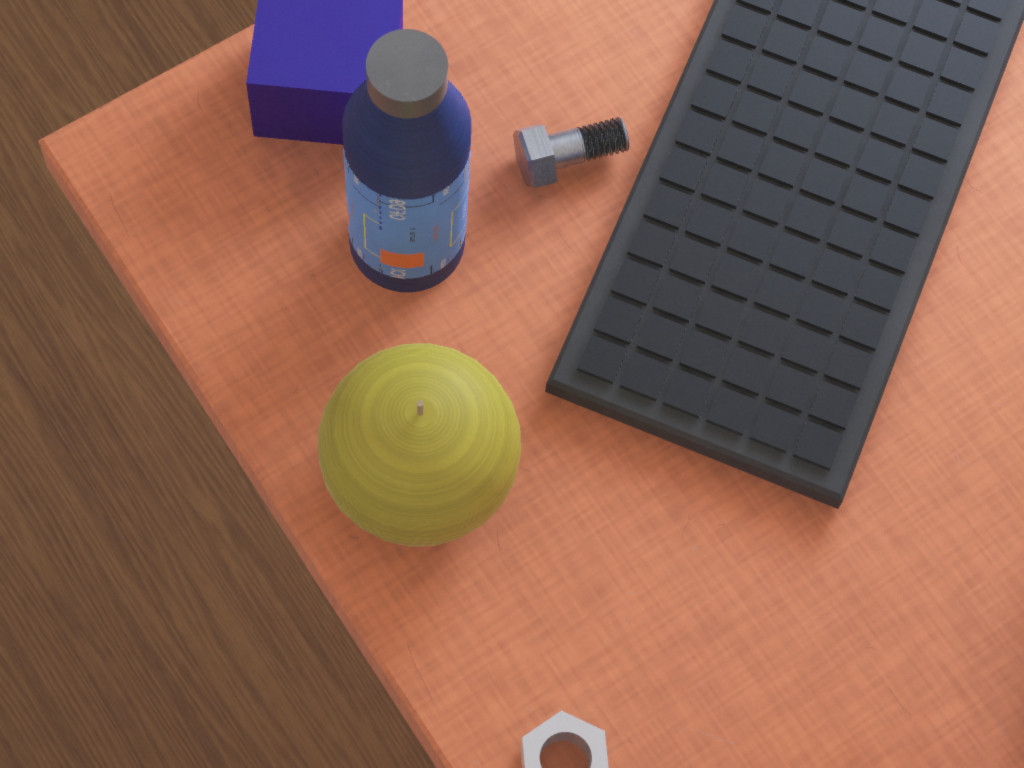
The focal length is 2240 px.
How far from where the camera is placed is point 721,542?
0.912 metres

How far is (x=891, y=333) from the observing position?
3.062 feet

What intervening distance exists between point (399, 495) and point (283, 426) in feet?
0.306

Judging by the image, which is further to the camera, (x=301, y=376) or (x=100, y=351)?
(x=100, y=351)

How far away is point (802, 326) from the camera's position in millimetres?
933

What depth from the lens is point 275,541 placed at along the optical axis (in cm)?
161.0

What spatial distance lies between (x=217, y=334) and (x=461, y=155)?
0.149 metres

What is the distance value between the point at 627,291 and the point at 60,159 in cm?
25.1

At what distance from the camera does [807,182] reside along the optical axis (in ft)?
3.128

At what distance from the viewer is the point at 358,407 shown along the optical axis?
85.4 cm

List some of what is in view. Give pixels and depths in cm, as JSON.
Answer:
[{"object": "bottle", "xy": [407, 164], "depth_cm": 84.0}]

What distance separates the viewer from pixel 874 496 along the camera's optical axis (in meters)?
0.922

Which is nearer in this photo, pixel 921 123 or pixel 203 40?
pixel 921 123

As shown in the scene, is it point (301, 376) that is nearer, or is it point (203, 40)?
point (301, 376)

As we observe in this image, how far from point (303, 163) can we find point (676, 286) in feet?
0.560

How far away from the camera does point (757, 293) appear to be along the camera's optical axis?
3.074ft

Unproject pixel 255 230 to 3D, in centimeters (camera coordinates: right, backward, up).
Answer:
(-10.9, -95.3, 6.5)

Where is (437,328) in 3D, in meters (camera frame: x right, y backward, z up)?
(-0.031, -0.940, 0.023)
